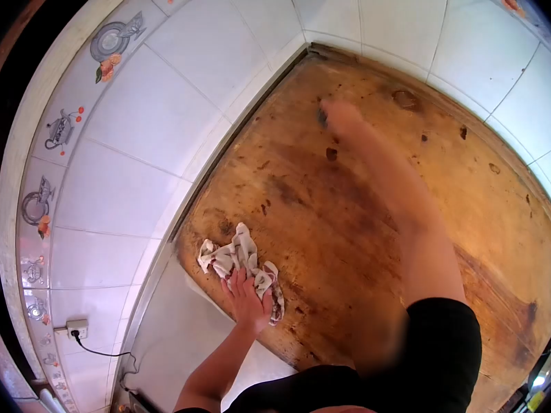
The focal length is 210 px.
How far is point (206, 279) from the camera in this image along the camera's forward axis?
0.517 metres

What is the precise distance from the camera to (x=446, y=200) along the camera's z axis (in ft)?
1.197

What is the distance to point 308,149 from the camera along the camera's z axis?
0.489 meters

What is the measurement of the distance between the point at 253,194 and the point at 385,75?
50.3 cm

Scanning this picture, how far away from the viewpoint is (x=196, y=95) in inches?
16.24

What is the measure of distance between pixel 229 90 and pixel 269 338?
0.622 metres

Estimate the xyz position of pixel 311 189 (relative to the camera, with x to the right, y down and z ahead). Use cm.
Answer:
(8.1, -3.8, 47.1)

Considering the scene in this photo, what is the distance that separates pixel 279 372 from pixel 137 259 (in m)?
0.530

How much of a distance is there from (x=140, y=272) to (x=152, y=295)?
0.401 feet

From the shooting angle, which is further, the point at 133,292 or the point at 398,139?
the point at 133,292

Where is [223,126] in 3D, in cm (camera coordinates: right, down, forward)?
(-14.4, -22.1, 53.8)

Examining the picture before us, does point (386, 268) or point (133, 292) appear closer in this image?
point (386, 268)

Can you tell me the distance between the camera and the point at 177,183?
518 mm

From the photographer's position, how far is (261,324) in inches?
16.27

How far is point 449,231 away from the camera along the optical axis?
353 mm

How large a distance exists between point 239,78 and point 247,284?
50.7 centimetres

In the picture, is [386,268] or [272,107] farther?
[272,107]

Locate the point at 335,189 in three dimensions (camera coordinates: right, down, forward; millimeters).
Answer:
(131, -38, 454)

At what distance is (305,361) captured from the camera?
1.321 ft

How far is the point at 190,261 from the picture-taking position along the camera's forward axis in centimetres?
54.5

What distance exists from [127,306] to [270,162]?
699 millimetres
